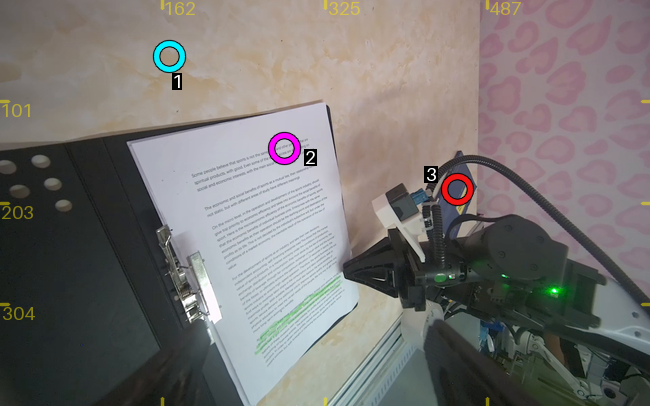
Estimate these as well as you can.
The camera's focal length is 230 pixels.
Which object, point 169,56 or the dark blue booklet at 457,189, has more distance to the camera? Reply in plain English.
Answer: Probably the dark blue booklet at 457,189.
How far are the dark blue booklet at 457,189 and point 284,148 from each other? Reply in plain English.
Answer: Around 50.2 cm.
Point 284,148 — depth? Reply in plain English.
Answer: I'd estimate 26.7 cm.
